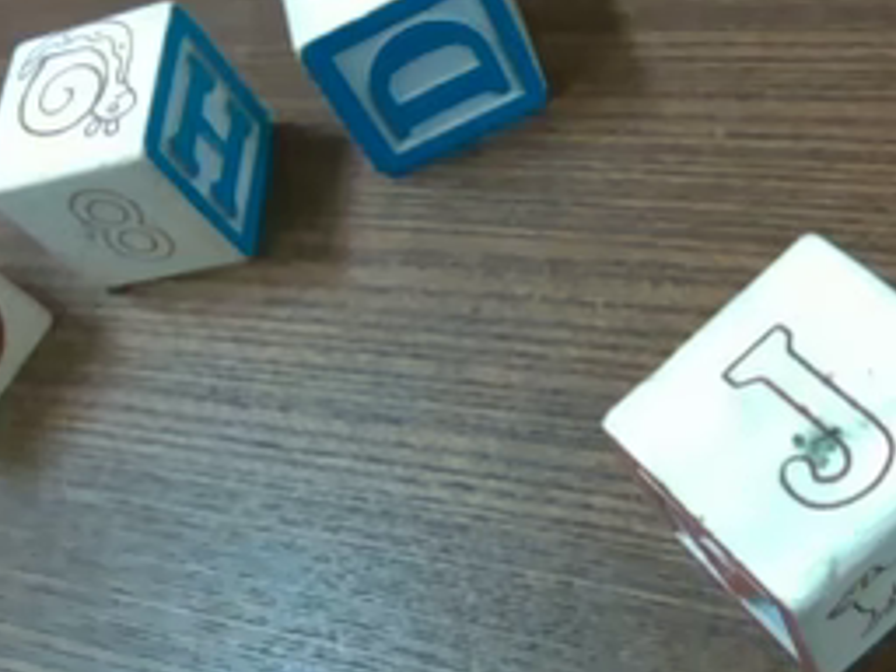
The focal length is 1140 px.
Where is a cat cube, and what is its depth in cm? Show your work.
Position in the image: (124, 166)
Edge pixels: (99, 22), (150, 276)
Size in the image = √((150 - 99)² + (276 - 22)²) = 259 px
Actual size ≈ 3.9 cm
Distance = focal length × actual size / size in the image = 1140 × 3.9 / 259 = 17.2 cm
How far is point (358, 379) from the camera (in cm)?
16.8
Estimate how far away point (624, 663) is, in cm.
13.8
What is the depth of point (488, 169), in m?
0.176
